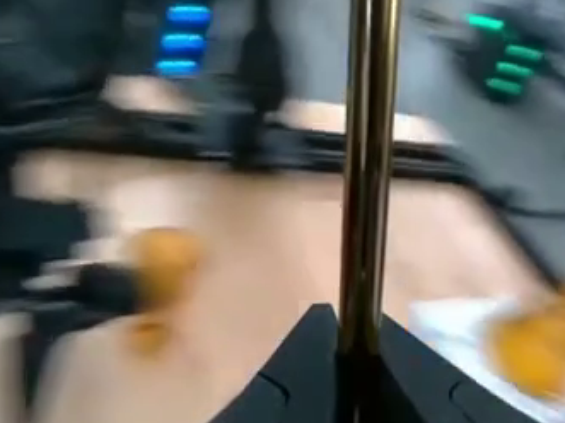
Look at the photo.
**Question:** What's the depth to the spot at <255, 169>? A rough figure will do. Answer in a sentence.
**Answer:** That's 72 cm.

**Question:** Between the spot at <145, 321> and the spot at <209, 301>, how far is it? A rough figure will do. Tell me briefly.
**Answer:** About 7 cm, straight-line.

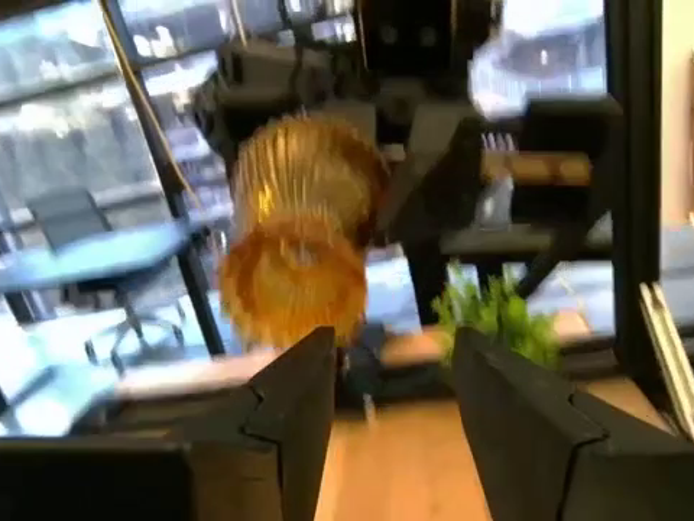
**Question:** What's the depth to the spot at <110, 212>? A rough figure will do. Answer in a sentence.
**Answer:** That's 346 cm.

**Question:** Between the spot at <16, 300> and the spot at <255, 323>, how far is it? A rough figure will do. Tell me briefly.
**Answer:** About 434 cm, straight-line.

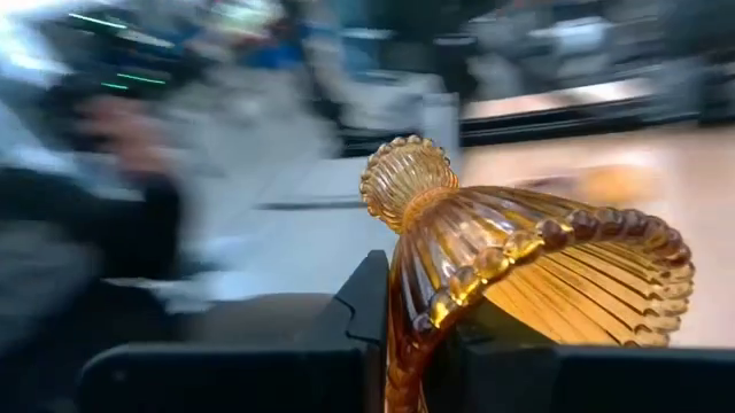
**Question:** What's the depth to the spot at <498, 163>? A rough figure will do. Answer in a sentence.
**Answer:** That's 60 cm.

**Question:** Between the spot at <590, 125> and the spot at <575, 94>, how far is it? A rough figure will do. Tell me briefly.
**Answer:** About 11 cm, straight-line.

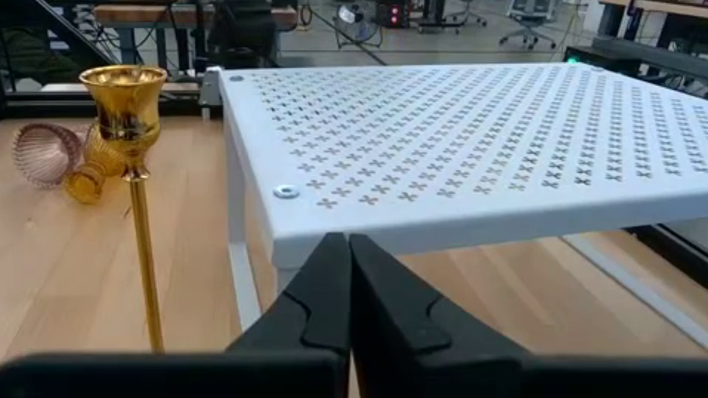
**Question:** What's the depth to the spot at <680, 64>? A rough figure will do. Answer in a sentence.
**Answer:** That's 322 cm.

**Question:** Between the spot at <27, 210> and the spot at <436, 307>, how far is it? A rough figure will do. Tell me briefly.
**Answer:** About 48 cm, straight-line.

